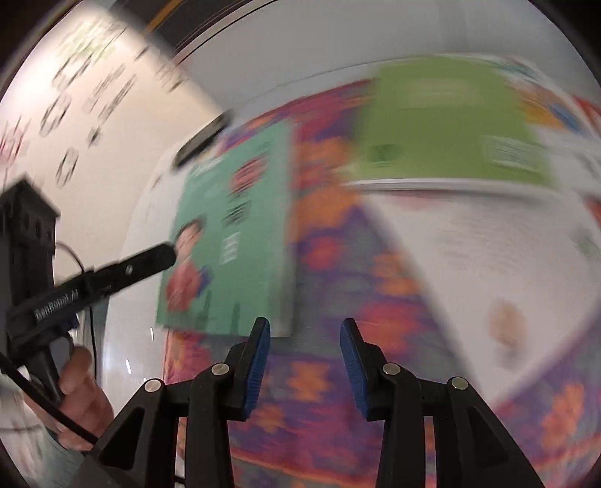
### How long would a straight line from the white book at <469, 233> to the point at <440, 235> be? No need to be exact.
2 cm

### How long would a straight line from the point at <263, 63> to the point at <325, 381> be? No need to be exact.
48 cm

### How long would a straight line from the point at <257, 446> to the point at <161, 217> be? No need to be exact.
41 cm

### How long would a straight line from the point at <274, 174> to the point at <305, 335> be? No need to be exact.
16 cm

### Out of the point at <263, 63> and the white book at <469, 233>, which is closer in?
The white book at <469, 233>

### What's the distance from my viewpoint to the point at <257, 446>? No need to be exact.
14 cm

### Looking at this photo, would you say the point at <325, 381> is nearer to the camera than the point at <274, 174>?
Yes

### Give me the depth of the point at <440, 235>. No need to be exact.
14 cm

